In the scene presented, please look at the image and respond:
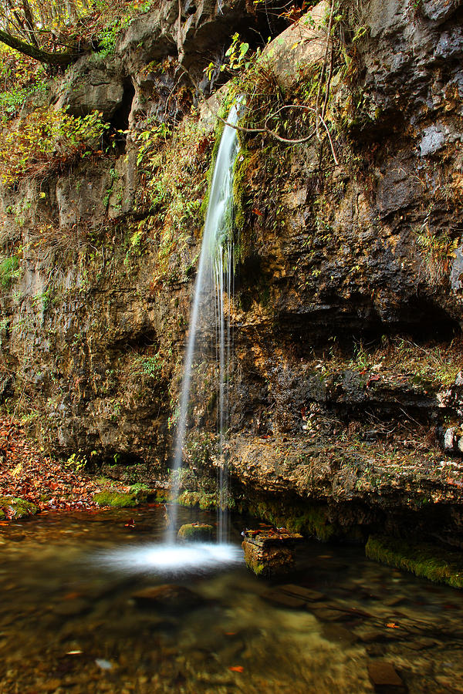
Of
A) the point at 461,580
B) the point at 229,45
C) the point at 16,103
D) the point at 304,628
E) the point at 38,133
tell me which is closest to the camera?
the point at 304,628

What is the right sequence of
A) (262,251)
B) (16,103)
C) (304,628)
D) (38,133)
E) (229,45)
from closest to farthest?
(304,628), (262,251), (229,45), (38,133), (16,103)

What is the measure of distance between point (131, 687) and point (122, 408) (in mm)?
6142

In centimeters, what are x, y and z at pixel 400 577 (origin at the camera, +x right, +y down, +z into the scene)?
(188, 258, 473)

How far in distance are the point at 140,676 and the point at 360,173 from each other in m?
5.75

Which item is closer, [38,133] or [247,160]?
[247,160]

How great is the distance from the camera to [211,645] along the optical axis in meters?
3.43

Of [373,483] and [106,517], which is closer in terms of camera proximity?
[373,483]

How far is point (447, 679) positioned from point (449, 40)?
18.9 ft

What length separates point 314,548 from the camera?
5750mm

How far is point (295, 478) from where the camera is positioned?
5.69 metres

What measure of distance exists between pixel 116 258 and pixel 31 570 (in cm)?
652

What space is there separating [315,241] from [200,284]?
86.2 inches

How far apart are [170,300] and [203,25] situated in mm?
5308

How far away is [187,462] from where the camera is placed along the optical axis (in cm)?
740

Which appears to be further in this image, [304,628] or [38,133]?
[38,133]

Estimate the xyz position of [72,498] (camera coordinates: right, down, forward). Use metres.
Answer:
(-3.03, 2.90, 8.09)

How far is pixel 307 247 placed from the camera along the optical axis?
5.97m

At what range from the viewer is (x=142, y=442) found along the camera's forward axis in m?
8.48

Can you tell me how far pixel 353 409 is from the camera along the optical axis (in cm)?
573

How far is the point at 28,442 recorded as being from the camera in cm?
995

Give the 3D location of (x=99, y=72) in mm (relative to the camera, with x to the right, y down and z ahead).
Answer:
(-3296, -6892, 10609)

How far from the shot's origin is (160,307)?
27.7 ft
